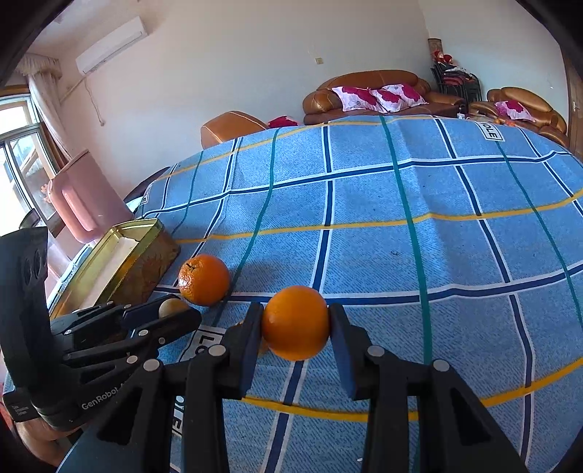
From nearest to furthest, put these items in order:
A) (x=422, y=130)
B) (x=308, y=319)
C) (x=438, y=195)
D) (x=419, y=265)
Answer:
(x=308, y=319), (x=419, y=265), (x=438, y=195), (x=422, y=130)

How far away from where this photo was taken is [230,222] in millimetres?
267

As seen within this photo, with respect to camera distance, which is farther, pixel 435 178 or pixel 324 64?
pixel 324 64

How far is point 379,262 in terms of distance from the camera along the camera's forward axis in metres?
0.16

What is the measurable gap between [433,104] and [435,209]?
2.88 meters

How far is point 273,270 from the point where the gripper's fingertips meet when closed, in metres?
0.07

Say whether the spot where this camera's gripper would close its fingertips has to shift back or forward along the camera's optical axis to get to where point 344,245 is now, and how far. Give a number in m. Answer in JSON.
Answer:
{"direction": "forward", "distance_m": 0.056}

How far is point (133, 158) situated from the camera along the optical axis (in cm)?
179.4

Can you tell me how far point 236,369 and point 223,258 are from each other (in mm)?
167

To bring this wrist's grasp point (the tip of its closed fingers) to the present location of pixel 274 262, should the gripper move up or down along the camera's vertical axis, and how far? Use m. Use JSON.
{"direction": "up", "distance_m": 0.026}

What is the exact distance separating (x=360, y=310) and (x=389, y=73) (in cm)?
323.1

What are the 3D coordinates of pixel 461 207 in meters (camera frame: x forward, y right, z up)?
(0.166, 0.158, 0.041)

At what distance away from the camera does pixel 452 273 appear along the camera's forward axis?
0.424 ft

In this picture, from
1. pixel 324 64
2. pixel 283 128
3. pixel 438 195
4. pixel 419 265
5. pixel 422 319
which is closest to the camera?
pixel 422 319

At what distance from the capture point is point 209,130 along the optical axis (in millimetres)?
1159

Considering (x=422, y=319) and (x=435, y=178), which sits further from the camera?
(x=435, y=178)

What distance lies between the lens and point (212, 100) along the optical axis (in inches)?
72.25

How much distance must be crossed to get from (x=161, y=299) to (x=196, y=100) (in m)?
2.43

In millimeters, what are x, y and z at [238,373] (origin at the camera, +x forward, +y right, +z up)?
(68, -19, -43)

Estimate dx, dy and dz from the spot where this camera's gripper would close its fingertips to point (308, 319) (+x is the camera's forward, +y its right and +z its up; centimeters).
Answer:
(-3.1, 0.6, 0.5)

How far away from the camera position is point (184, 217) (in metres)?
0.32

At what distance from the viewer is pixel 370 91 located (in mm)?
1821

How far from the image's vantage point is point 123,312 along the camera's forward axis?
0.14 m

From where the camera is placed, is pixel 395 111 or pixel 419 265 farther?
pixel 395 111

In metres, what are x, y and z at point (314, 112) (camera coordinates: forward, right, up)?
(2.088, 0.222, 1.490)

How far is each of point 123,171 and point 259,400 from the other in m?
2.69

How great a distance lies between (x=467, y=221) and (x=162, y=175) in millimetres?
506
